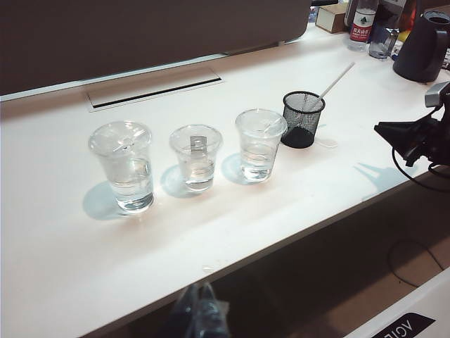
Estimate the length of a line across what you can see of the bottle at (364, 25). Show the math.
Actual size: about 6.4 cm
Opposite edges: (353, 22), (371, 27)
Apparent size = sqrt((371 - 353)^2 + (27 - 22)^2) = 19 px
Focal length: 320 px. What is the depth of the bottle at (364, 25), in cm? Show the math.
Distance = focal length * actual size / apparent size = 320 * 6.4 / 19 = 107.8 cm
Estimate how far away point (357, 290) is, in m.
1.188
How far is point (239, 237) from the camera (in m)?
0.551
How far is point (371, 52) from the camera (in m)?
1.134
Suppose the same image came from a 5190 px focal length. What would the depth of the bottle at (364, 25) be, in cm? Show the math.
Distance = focal length * actual size / apparent size = 5190 * 6.4 / 19 = 1748.2 cm
